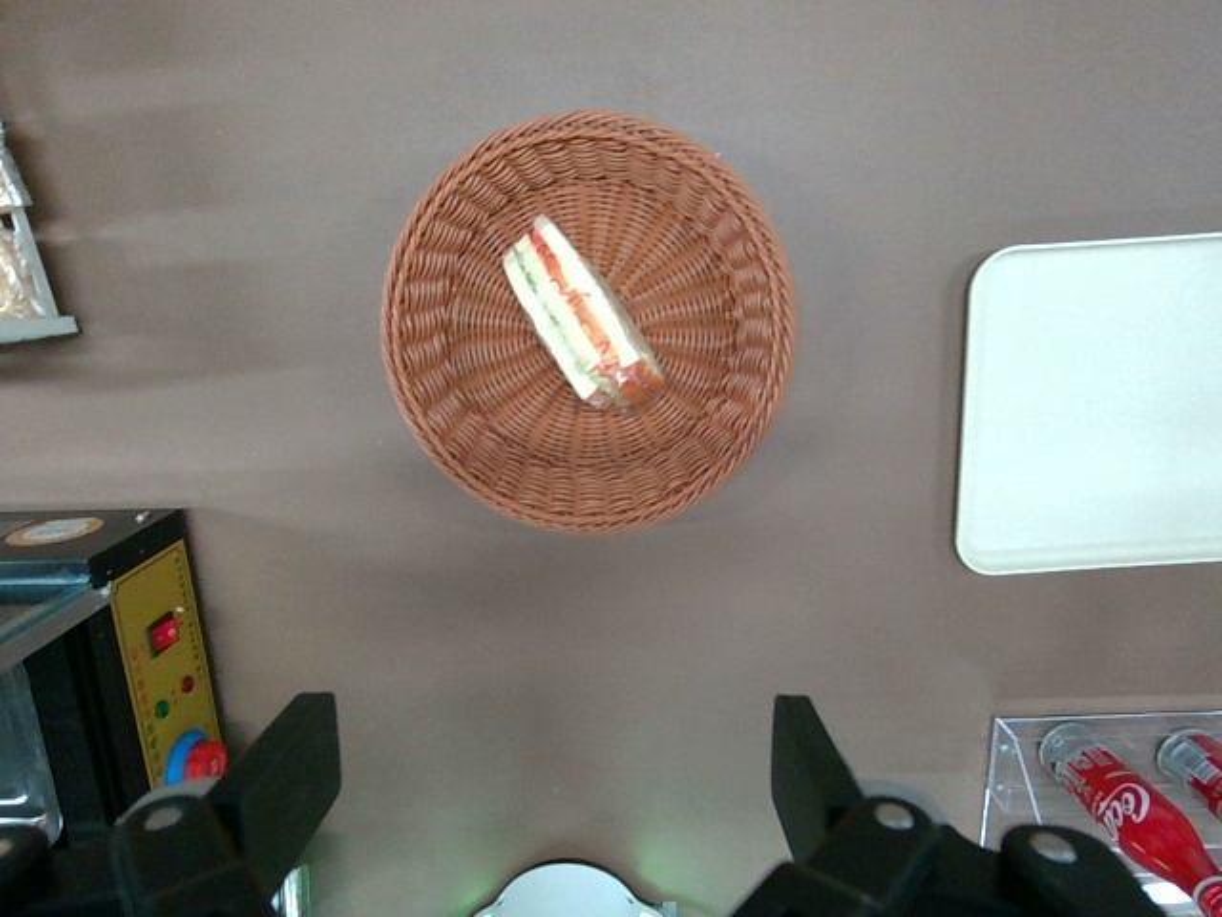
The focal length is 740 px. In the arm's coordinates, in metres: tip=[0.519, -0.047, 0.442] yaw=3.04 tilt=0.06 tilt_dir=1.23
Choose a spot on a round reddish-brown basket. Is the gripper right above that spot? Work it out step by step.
Round reddish-brown basket: at (459, 402)
Going straight down, the gripper lands at: (605, 412)
Gap right in the image ≈ -0.113 m
Gap up in the image ≈ 0.011 m
Image right, in the arm's axes = (cos(yaw), sin(yaw)) = (cos(3.04), sin(3.04)) = (-0.995, 0.101)
Image up, in the arm's axes = (-sin(yaw), cos(yaw)) = (-0.101, -0.995)
Move = gap right * image right + gap up * image up = -0.113 * (-0.995, 0.101) + 0.011 * (-0.101, -0.995) = (0.111, -0.022) m
Target = tip + move = (0.519, -0.047) + (0.111, -0.022) = (0.630, -0.069) m
Length of the move = sqrt(0.111^2 + (-0.022)^2) = 0.113 m
Lined up (within 0.02 m)? 0.113 >= 0.02, so no
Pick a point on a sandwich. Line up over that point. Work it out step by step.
Sandwich: at (583, 314)
Going straight down, the gripper lands at: (605, 412)
Gap right in the image ≈ -0.011 m
Gap up in the image ≈ 0.078 m
Image right, in the arm's axes = (cos(yaw), sin(yaw)) = (cos(3.04), sin(3.04)) = (-0.995, 0.101)
Image up, in the arm's axes = (-sin(yaw), cos(yaw)) = (-0.101, -0.995)
Move = gap right * image right + gap up * image up = -0.011 * (-0.995, 0.101) + 0.078 * (-0.101, -0.995) = (0.003, -0.079) m
Target = tip + move = (0.519, -0.047) + (0.003, -0.079) = (0.522, -0.126) m
Length of the move = sqrt(0.003^2 + (-0.079)^2) = 0.079 m
Lined up already (within 0.02 m)? 0.079 >= 0.02, so no
